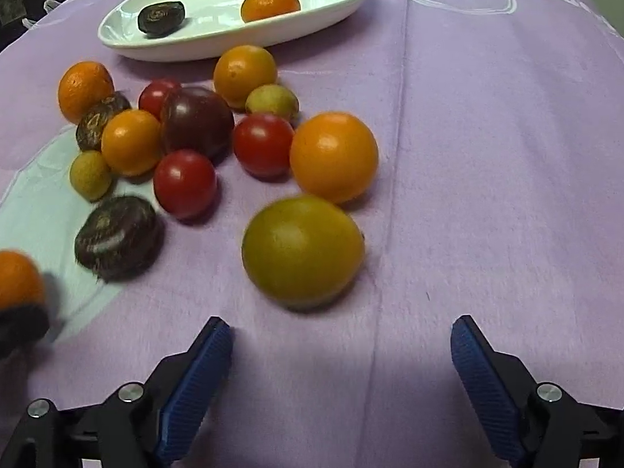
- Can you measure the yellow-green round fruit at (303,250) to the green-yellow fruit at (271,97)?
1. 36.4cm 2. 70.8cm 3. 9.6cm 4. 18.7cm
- 3. 9.6cm
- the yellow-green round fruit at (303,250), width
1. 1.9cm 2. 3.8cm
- 2. 3.8cm
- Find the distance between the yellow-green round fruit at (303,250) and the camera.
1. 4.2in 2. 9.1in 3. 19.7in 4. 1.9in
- 1. 4.2in
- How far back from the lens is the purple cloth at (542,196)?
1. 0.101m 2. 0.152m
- 2. 0.152m
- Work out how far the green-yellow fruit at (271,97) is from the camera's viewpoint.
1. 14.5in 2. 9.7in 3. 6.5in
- 3. 6.5in
